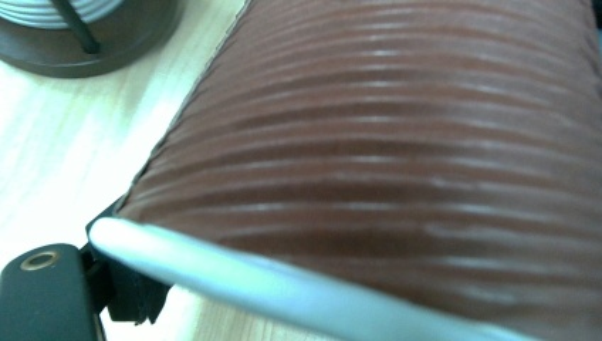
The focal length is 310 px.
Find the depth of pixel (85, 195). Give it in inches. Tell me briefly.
Maybe 6 inches.
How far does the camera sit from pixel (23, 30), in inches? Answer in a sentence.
It's roughly 6 inches from the lens.
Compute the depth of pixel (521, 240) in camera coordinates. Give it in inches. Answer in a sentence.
I'd estimate 2 inches.
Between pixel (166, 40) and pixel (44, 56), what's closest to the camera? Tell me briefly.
Going with pixel (44, 56).
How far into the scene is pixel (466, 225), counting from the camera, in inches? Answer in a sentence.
That's 2 inches.
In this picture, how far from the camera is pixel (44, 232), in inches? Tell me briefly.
5 inches from the camera.
